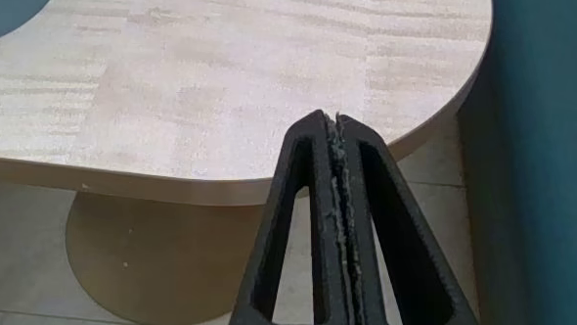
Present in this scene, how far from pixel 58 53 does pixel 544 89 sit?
60.3 cm

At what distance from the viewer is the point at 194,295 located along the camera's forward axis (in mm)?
1013

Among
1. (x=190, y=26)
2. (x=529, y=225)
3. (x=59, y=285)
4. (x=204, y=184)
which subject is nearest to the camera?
(x=204, y=184)

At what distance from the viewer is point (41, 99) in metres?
0.30

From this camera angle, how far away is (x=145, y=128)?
0.29m

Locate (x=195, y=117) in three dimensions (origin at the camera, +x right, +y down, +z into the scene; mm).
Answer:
(-45, -21, 300)

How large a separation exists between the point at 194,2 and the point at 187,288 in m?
0.74

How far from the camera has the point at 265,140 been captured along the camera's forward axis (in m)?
0.29

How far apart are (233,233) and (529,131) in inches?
21.02

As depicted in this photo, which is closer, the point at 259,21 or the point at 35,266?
the point at 259,21

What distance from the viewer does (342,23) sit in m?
0.34

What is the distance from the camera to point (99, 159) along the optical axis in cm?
28.3

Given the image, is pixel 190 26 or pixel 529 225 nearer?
pixel 190 26

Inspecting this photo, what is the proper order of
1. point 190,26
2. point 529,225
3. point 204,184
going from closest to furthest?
point 204,184
point 190,26
point 529,225

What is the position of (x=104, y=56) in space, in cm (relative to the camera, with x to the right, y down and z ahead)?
(-9.6, -5.5, 32.3)

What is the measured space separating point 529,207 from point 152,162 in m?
0.52

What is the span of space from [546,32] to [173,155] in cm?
66.9

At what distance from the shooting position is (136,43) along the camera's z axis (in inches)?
13.00

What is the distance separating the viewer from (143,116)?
29.9cm

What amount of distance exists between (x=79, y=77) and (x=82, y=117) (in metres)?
0.03

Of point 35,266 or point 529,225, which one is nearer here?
point 529,225

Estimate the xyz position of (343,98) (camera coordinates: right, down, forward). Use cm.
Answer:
(2.7, -3.1, 31.0)

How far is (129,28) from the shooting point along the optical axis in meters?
0.34
